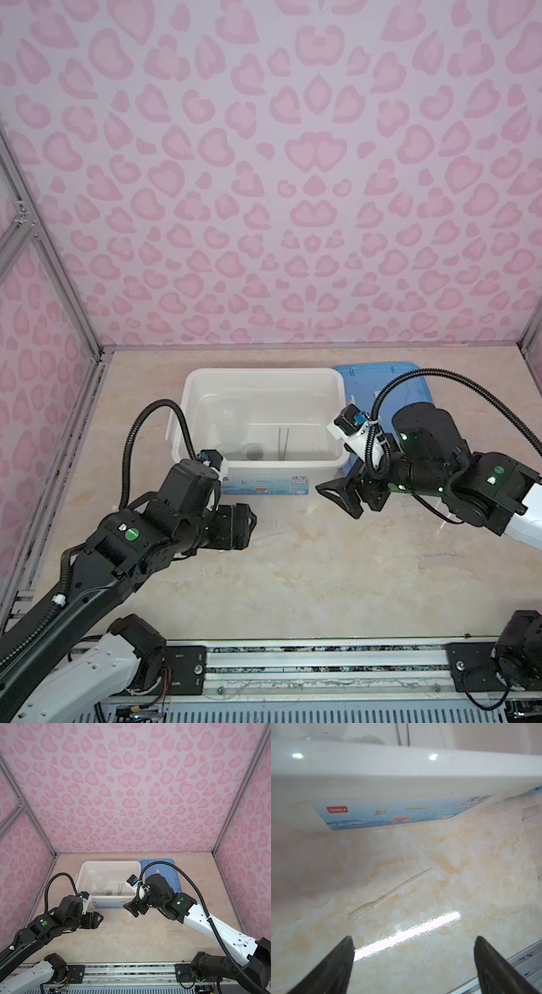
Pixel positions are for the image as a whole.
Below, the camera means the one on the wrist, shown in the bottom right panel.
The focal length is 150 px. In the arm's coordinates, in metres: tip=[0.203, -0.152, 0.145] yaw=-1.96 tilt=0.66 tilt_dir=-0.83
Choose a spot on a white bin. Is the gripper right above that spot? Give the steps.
White bin: at (413, 770)
Spot straight below the gripper: (381, 906)
Error right in the image ~ -0.010 m, after correcting for the viewing angle (in raw pixels, the point is right of the landing spot)
Error up in the image ~ 0.085 m
Image right, in the arm's axes = (cos(yaw), sin(yaw)) = (cos(-1.96), sin(-1.96)) = (-0.379, -0.925)
Image up, in the arm's axes = (-sin(yaw), cos(yaw)) = (0.925, -0.379)
Move = error right * image right + error up * image up = -0.010 * (-0.379, -0.925) + 0.085 * (0.925, -0.379) = (0.082, -0.023) m
Goal = tip + move = (0.203, -0.152) + (0.082, -0.023) = (0.285, -0.175) m
Distance to move = sqrt(0.082**2 + (-0.023)**2) = 0.085 m
Lined up (within 0.02 m)? 0.085 >= 0.02, so no
